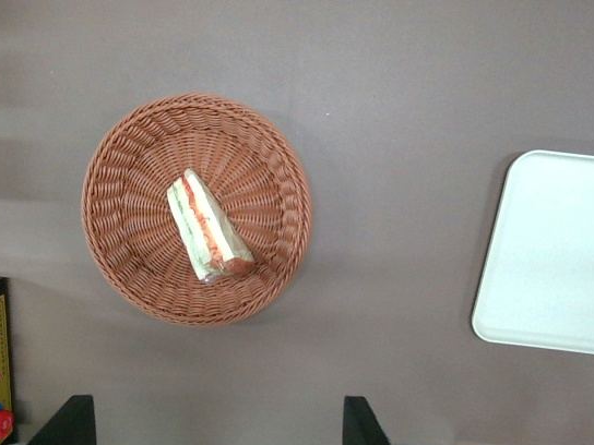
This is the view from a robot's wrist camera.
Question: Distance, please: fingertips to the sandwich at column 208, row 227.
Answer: 34.5 centimetres

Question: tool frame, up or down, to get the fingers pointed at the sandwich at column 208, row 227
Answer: up

